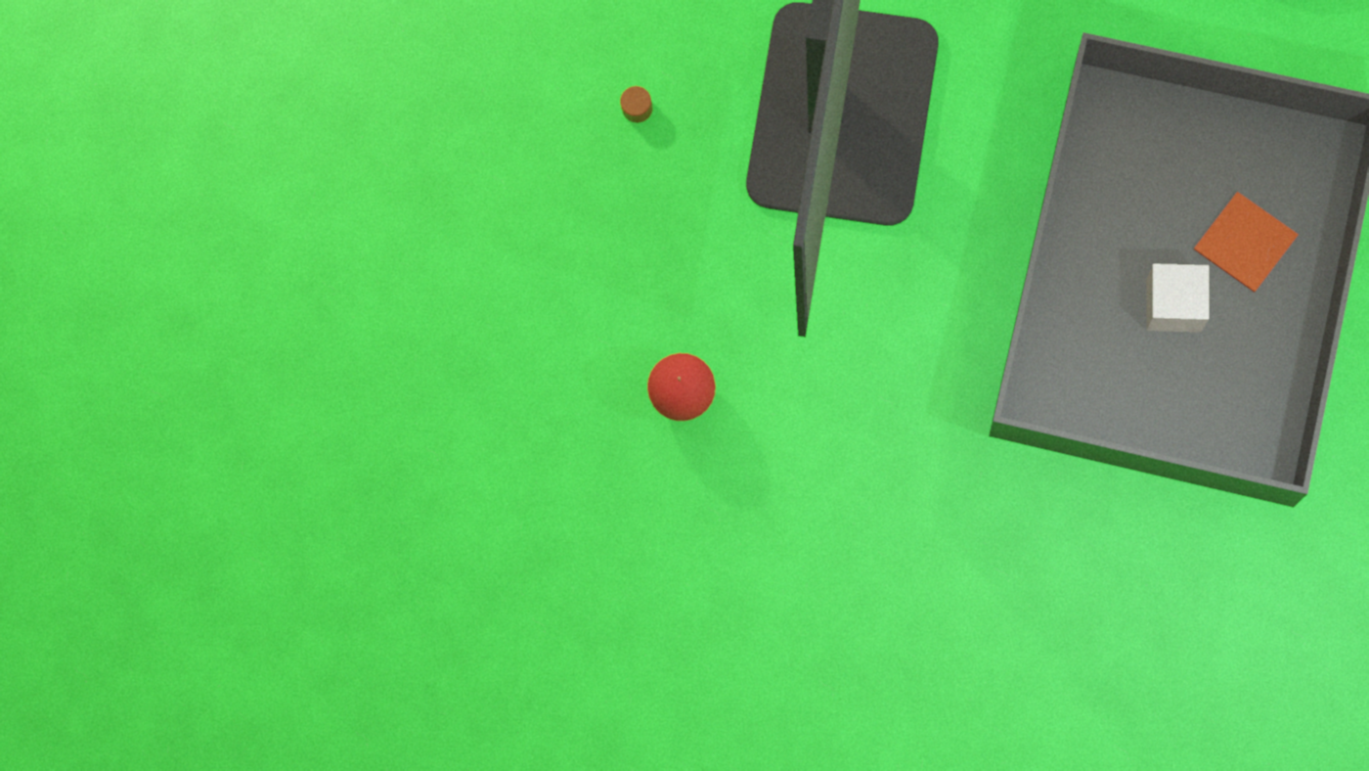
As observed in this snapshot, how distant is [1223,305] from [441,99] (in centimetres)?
81.2

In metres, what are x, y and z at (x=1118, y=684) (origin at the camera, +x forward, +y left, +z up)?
(2.393, -0.413, -0.285)

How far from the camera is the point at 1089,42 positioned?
97.09 inches

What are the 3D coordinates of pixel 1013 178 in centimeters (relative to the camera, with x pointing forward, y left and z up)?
(250.8, -32.9, 20.7)

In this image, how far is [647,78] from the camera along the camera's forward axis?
100.52 inches

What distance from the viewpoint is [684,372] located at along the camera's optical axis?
2.422m

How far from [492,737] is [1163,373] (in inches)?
29.21

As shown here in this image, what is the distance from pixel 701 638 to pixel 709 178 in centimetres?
46.4

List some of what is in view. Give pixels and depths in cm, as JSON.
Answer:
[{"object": "monitor", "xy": [865, 126], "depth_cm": 251.8}, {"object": "cylinder", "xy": [636, 104], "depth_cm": 252.2}]

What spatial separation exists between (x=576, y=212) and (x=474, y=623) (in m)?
0.425

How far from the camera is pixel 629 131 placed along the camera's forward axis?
100.08 inches

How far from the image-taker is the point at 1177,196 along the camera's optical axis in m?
2.491

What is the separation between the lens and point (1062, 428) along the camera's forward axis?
244.7 cm

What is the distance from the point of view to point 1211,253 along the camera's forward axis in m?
2.472

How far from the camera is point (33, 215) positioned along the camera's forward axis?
8.396 ft
